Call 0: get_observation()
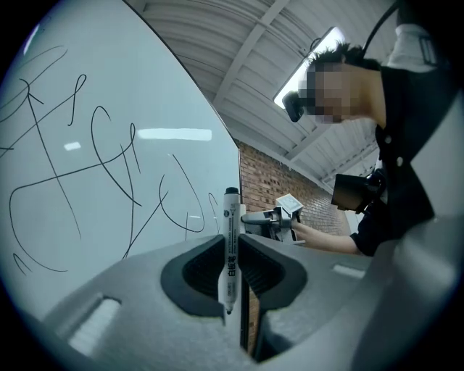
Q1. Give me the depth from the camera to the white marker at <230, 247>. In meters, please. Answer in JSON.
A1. {"result_m": 0.10}

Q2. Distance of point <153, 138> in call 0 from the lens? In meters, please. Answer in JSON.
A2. {"result_m": 0.15}

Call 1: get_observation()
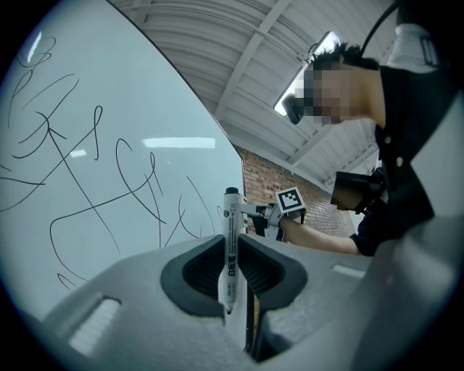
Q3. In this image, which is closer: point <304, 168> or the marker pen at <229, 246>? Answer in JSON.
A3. {"result": "marker pen at <229, 246>"}

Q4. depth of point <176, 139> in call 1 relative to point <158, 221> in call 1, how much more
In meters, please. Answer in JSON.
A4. {"result_m": 0.08}

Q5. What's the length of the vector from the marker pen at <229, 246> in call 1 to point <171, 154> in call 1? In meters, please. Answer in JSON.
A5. {"result_m": 0.20}

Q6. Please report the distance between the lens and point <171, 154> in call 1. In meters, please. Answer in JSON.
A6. {"result_m": 0.20}

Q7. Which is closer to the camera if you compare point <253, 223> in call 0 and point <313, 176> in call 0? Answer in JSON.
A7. {"result": "point <253, 223> in call 0"}

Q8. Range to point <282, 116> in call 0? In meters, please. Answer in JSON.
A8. {"result_m": 1.48}

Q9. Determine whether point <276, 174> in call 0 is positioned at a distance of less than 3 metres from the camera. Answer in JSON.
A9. {"result": true}

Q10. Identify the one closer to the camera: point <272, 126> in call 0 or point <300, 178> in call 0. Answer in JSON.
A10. {"result": "point <272, 126> in call 0"}

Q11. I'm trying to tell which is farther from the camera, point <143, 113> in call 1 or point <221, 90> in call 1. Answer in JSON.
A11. {"result": "point <221, 90> in call 1"}

